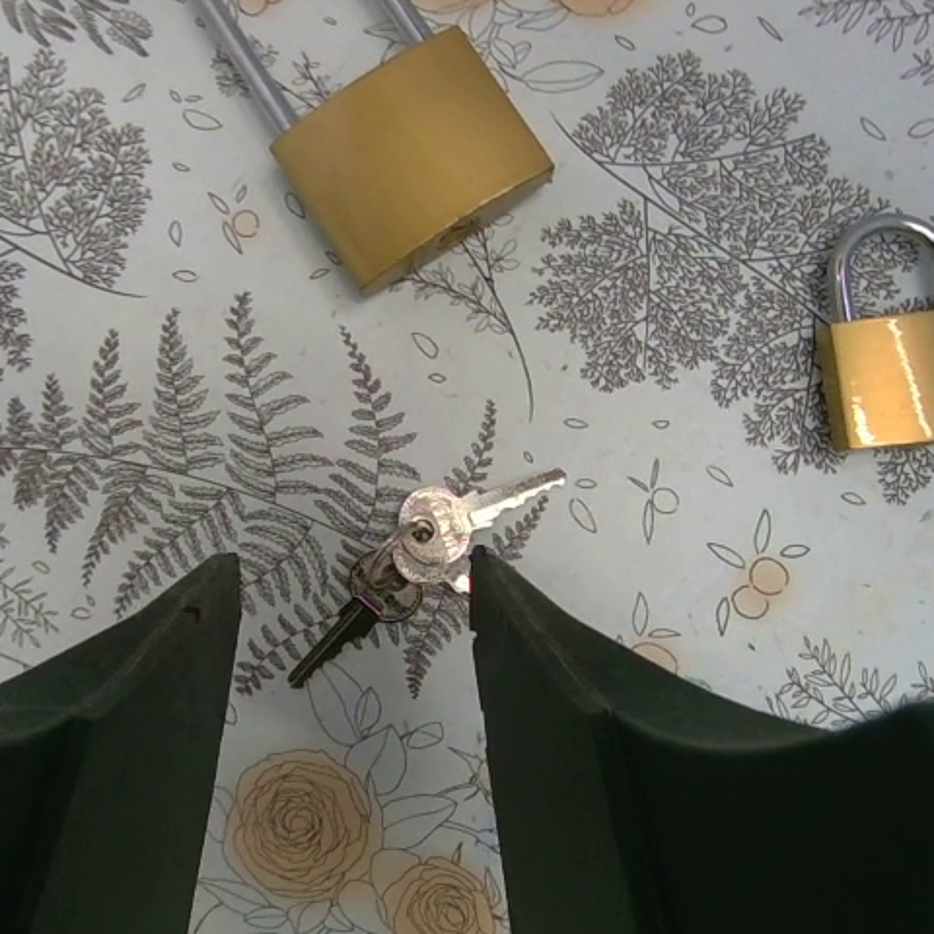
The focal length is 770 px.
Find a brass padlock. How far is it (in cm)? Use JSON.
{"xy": [901, 380], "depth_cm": 17.7}
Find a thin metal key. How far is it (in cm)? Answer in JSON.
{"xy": [384, 598], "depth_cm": 19.5}
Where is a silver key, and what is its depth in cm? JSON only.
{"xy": [440, 520], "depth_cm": 19.6}
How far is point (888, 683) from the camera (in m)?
0.19
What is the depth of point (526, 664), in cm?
9.8
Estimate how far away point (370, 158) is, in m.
0.18
